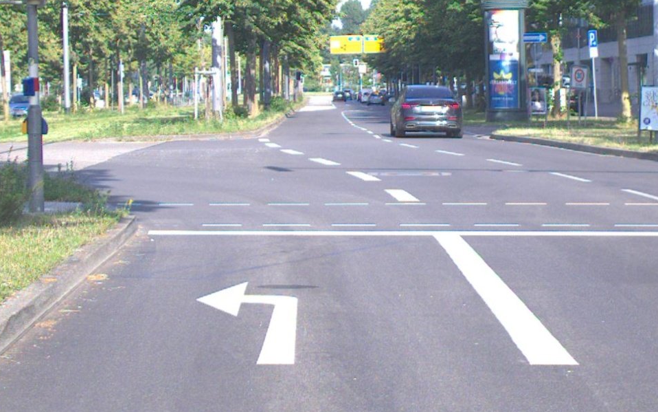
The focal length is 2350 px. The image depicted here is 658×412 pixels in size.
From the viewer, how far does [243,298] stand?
1586 cm

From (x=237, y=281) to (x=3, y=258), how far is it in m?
1.73

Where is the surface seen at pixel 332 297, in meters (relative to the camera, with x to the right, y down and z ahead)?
(0.02, 0.62, 16.12)

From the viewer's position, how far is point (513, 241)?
70.4 ft

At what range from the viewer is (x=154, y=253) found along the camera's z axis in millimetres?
19826

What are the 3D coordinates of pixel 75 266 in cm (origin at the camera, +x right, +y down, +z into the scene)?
(-180, 43, 1673)

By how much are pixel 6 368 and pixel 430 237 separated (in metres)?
10.5

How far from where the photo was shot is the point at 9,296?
14135 mm

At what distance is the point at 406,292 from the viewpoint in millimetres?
16368

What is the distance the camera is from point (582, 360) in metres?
12.6

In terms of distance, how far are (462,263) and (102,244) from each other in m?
2.88

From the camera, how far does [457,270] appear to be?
18251 mm

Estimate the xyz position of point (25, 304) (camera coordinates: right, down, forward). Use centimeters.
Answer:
(-180, 58, 1401)

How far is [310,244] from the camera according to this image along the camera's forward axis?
21099 millimetres

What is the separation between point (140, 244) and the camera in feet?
66.6
